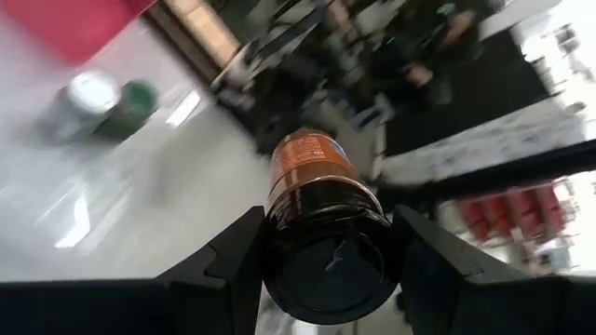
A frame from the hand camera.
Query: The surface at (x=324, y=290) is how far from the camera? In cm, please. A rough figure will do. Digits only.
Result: 9
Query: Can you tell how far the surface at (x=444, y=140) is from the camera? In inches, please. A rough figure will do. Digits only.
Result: 118
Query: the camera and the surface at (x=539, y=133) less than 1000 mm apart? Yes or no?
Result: no
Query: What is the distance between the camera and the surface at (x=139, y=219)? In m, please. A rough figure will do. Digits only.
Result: 0.43
